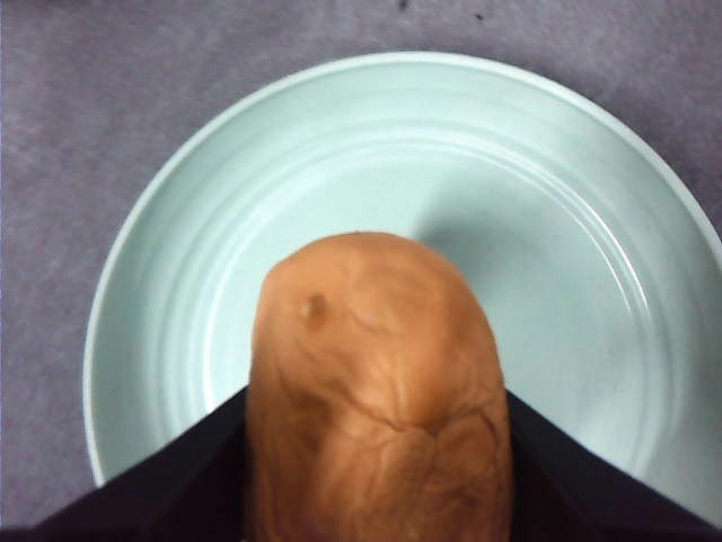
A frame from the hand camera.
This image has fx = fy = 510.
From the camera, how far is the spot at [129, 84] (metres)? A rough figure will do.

Approx. 0.20 metres.

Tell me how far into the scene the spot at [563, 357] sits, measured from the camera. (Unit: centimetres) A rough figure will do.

Approx. 16 centimetres.

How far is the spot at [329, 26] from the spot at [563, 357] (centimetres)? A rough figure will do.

Approx. 14 centimetres.

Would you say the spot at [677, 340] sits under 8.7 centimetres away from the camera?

Nope.

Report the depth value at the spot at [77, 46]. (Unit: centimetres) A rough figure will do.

Approx. 21 centimetres.

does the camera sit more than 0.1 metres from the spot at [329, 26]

Yep.

